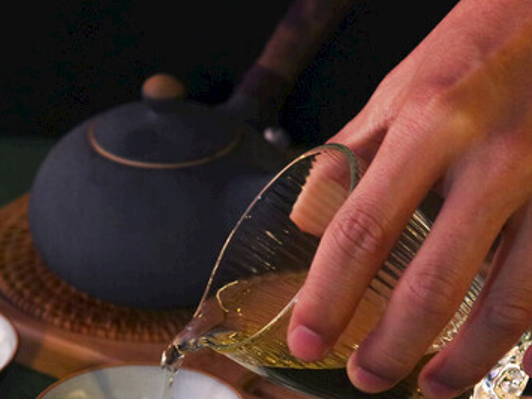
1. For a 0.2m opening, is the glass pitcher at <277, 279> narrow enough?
Yes
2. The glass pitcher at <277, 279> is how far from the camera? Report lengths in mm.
Its depth is about 673mm.
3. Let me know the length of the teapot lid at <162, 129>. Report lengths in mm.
It's 55mm long.
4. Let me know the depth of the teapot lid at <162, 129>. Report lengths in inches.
Somewhere near 31.0in.
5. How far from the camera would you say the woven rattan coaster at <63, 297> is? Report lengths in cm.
Around 82.1cm.
